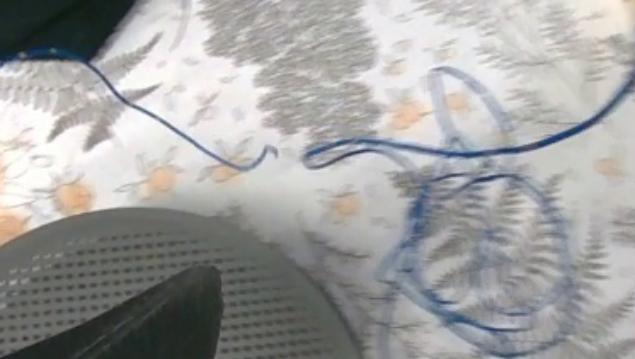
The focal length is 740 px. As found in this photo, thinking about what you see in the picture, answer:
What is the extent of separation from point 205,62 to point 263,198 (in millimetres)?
79

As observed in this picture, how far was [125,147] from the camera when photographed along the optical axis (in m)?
0.396

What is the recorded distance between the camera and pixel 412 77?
15.48 inches

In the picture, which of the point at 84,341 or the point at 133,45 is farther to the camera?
the point at 133,45

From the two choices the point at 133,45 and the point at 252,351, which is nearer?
the point at 252,351

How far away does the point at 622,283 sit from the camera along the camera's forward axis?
0.366 m

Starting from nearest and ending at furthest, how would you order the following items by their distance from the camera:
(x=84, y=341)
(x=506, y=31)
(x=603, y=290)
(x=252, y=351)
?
(x=84, y=341) < (x=252, y=351) < (x=603, y=290) < (x=506, y=31)

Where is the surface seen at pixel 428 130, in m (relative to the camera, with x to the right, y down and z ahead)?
(0.059, -0.026, 0.387)

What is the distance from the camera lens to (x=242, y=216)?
38.5 centimetres

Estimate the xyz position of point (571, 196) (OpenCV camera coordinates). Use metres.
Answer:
(0.134, 0.009, 0.376)

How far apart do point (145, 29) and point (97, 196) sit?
0.091 metres

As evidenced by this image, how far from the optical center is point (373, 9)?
0.401 meters

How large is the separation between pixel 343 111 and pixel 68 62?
0.471 ft

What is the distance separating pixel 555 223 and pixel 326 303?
5.52 inches

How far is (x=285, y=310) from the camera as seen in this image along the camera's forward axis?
31.0 centimetres

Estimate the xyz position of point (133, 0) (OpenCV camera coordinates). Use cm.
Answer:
(-9.3, -9.2, 40.1)

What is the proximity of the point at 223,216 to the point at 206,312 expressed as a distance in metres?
0.244

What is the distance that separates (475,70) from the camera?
39.2cm

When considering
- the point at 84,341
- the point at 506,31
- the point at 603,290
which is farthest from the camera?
the point at 506,31

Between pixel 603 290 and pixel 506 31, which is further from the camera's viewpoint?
pixel 506 31

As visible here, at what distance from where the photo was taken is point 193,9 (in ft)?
1.336

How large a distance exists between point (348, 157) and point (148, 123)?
10.4 centimetres

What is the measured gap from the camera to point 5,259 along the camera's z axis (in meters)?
0.321
